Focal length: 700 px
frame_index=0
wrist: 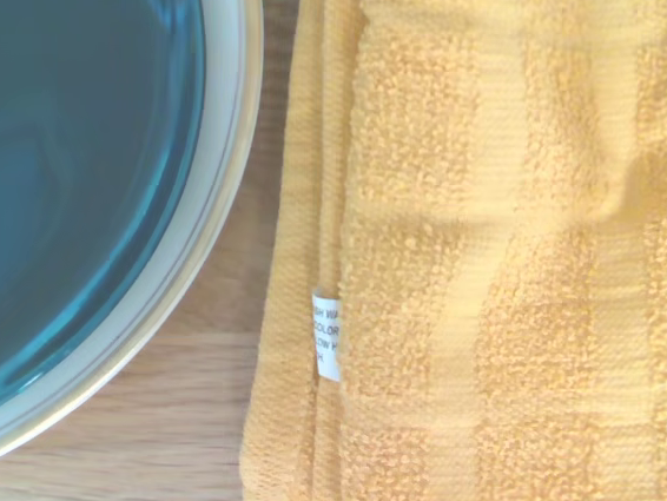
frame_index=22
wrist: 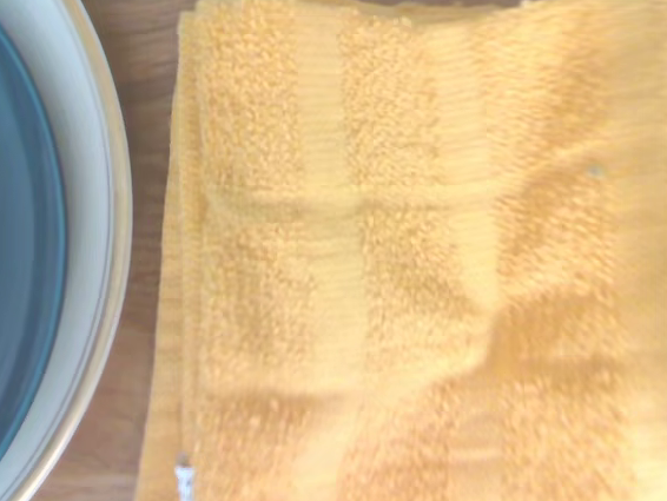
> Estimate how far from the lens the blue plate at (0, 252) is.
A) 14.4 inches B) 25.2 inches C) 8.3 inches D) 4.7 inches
C
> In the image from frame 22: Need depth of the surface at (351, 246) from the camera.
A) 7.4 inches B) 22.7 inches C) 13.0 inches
A
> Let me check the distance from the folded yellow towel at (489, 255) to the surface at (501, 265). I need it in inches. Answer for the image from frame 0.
0.2 inches
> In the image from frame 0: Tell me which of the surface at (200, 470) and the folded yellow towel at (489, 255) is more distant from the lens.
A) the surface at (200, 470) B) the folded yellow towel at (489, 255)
A
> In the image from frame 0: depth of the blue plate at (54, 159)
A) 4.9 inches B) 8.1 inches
B
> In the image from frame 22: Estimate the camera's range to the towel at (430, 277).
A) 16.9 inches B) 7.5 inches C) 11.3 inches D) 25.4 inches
B
